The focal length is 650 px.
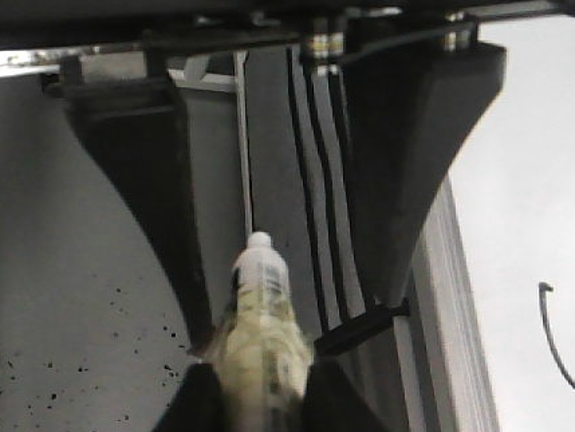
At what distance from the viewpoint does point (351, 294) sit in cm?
48.3

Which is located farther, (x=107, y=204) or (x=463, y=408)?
(x=107, y=204)

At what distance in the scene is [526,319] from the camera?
0.298 m

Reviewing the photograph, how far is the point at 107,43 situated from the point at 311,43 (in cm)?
4.0

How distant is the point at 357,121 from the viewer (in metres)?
0.179

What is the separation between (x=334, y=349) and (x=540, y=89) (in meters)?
0.272

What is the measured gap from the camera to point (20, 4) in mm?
122

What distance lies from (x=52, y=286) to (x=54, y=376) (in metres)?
0.147

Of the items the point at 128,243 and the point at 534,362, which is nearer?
the point at 534,362

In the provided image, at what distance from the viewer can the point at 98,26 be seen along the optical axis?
0.129m

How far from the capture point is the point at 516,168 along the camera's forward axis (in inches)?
12.53

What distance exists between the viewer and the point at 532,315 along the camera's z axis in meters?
0.296

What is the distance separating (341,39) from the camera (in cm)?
13.3

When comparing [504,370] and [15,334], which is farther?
[15,334]

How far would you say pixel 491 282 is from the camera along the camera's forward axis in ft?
1.022

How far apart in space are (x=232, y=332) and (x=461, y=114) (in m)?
0.070

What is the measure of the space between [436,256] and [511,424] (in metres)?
0.084

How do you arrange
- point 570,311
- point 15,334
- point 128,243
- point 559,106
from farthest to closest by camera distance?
point 128,243
point 15,334
point 559,106
point 570,311

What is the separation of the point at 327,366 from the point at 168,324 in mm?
1010

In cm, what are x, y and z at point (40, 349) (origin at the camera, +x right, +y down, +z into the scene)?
(-38.5, 20.8, 101.3)

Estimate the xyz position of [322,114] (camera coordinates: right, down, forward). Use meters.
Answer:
(0.029, -0.084, 0.546)

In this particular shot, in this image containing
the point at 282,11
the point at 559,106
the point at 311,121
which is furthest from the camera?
the point at 311,121

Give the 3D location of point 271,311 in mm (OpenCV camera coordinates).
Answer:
(-3, 20, 137)
